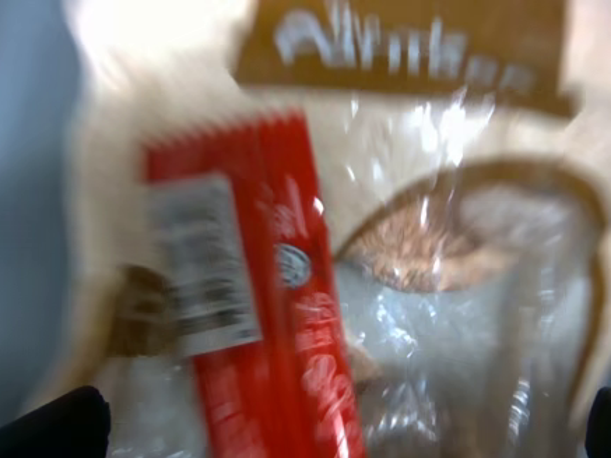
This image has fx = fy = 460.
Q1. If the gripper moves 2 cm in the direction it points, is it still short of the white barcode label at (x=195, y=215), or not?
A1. no

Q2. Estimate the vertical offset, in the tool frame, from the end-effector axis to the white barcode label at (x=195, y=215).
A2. It's 4.1 cm up.

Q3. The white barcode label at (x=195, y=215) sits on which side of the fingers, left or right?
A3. The answer is left.

